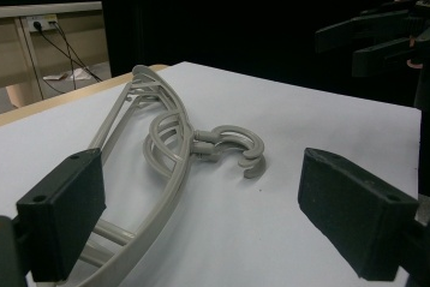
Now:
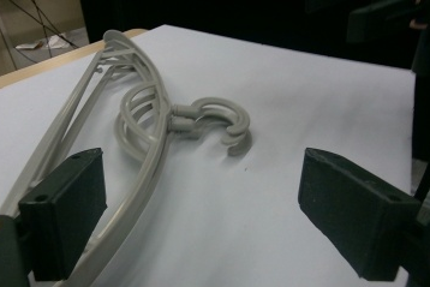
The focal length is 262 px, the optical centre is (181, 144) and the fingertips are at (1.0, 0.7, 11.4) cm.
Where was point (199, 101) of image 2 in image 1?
[218, 128]
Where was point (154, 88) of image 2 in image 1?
[177, 115]
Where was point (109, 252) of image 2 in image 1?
[137, 256]
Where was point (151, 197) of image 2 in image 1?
[175, 210]
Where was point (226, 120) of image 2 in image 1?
[242, 146]
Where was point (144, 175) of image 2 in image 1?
[171, 187]
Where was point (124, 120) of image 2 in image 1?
[152, 140]
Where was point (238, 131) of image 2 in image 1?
[253, 155]
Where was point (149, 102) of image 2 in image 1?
[173, 128]
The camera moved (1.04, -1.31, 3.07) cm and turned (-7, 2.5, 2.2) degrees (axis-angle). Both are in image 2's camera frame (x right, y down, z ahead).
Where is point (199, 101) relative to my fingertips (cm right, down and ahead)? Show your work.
Match in image 1: (218, 128)
Lens distortion: small
Corrected for the turn = (218, 128) rotated by (7, -2.5, -2.2) degrees = (206, 94)
Disparity in x = 206 - 199 = 7 px, too small to triangulate
Depth by eye ~ 29.1 cm
Right of the camera = (x - centre x) * depth / focal length = (199 - 181) * 29.1 / 262 = 2.0 cm
Down from the camera = (y - centre y) * depth / focal length = (101 - 144) * 29.1 / 262 = -4.8 cm
Offset = (right, down, depth) - fingertips = (2.0, -4.8, 29.1) - (1.0, 0.7, 11.4) = (1.0, -5.5, 17.7) cm
Between the fingers? no
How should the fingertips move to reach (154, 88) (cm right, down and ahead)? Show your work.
Match in image 1: (177, 115)
Lens distortion: small
Corrected for the turn = (177, 115) rotated by (7, -2.5, -2.2) degrees = (164, 82)
Disparity in x = 164 - 154 = 10 px
Pixels from centre = 164 - 181 = -17 px
Depth = (focal length * move right - pixels from centre * move ahead) / disparity = (262 * 1.04 - (-17) * 3.07) / 10 = (272.48 - (-52.19)) / 10 = 324.67 / 10 = 32.5 cm
Right of the camera = (x - centre x) * depth / focal length = (154 - 181) * 32.5 / 262 = -3.3 cm
Down from the camera = (y - centre y) * depth / focal length = (88 - 144) * 32.5 / 262 = -6.9 cm
Offset = (right, down, depth) - fingertips = (-3.3, -6.9, 32.5) - (1.0, 0.7, 11.4) = (-4.3, -7.6, 21.1) cm
Between the fingers? no
